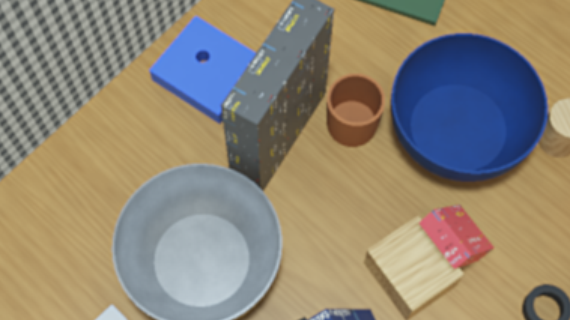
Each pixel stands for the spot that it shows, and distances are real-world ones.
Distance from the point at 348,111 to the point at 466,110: 140 millimeters
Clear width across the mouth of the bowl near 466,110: 166 millimeters
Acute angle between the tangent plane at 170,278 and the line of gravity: 90°
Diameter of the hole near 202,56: 17 millimeters
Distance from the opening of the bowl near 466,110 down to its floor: 72 millimeters
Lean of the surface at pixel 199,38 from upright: 90°
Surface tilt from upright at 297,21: 90°
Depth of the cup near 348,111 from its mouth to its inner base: 62 millimeters
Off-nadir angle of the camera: 22°
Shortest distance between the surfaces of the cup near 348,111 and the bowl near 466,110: 6 millimeters
